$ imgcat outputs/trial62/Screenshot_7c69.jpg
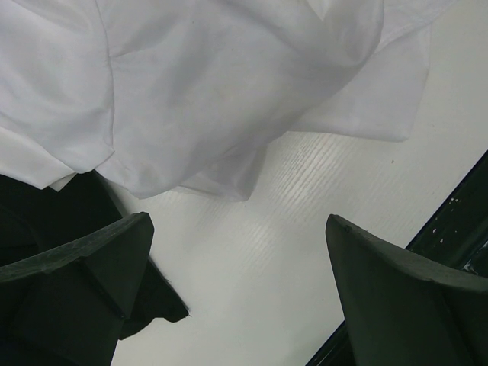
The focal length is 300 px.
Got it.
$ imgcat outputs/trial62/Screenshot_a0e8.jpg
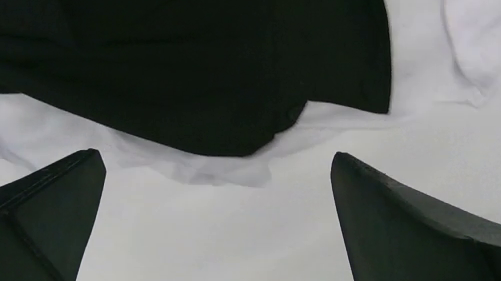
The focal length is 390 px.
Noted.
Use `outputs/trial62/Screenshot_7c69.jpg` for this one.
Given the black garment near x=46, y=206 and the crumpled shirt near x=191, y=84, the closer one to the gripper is the crumpled shirt.
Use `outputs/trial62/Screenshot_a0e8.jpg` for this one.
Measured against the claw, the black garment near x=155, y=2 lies left.
